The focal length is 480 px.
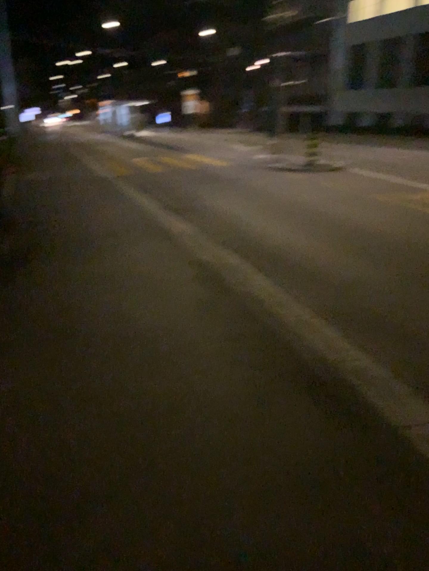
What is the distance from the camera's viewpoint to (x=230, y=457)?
224 cm

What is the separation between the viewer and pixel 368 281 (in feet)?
16.3

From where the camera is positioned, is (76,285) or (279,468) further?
(76,285)

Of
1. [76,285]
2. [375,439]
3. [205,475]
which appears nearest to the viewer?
[205,475]

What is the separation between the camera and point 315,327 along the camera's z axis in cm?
384

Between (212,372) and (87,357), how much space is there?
2.73 ft

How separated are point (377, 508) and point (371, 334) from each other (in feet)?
6.60

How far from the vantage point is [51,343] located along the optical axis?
10.8ft

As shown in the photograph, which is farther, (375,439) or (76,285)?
(76,285)

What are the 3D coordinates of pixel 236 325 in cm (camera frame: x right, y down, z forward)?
(18, 36, 375)

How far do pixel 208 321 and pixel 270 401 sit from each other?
1218 millimetres

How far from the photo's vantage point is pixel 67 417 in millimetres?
2486

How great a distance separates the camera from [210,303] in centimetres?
419

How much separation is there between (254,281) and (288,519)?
310cm

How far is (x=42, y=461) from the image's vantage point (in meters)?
2.16

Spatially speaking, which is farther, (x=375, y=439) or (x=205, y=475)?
(x=375, y=439)

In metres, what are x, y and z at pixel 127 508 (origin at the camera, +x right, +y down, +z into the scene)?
(-0.34, 0.92, 1.92)

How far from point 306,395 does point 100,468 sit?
1.23 meters

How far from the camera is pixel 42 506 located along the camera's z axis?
1.92 m

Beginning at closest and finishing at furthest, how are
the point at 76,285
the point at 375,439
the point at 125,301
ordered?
the point at 375,439, the point at 125,301, the point at 76,285

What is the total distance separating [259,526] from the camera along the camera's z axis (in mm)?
1857

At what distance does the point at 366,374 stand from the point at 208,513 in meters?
1.60

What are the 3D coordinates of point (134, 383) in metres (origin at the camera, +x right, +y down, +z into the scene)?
(-0.47, 0.62, 2.84)
